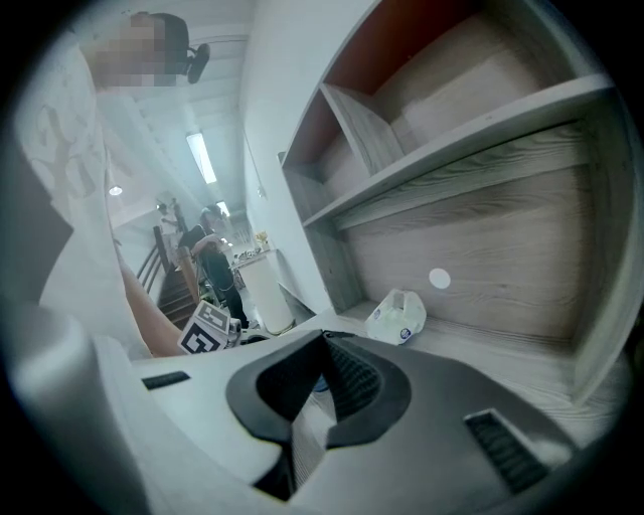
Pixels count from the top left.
Tell me the distance from the viewpoint to the spot at pixel 350,282. Answer in metres. Number only.

0.554

For the spot at pixel 341,270 and the spot at pixel 443,224, whose distance to the camera is larger?

spot at pixel 341,270

Could you estimate how far the spot at pixel 342,288 is from the camera (metres)? Number only.

0.539

Length of the straight line joining the spot at pixel 342,288 and the spot at pixel 350,282 (metres)? Number only.

0.040

Compute the depth of the spot at pixel 327,188 in camera coordinates. Answer in metres. Number only.

0.514

Depth check: is the spot at pixel 239,312 in front of the spot at pixel 312,156 from the camera's point of view? Yes or no?

no

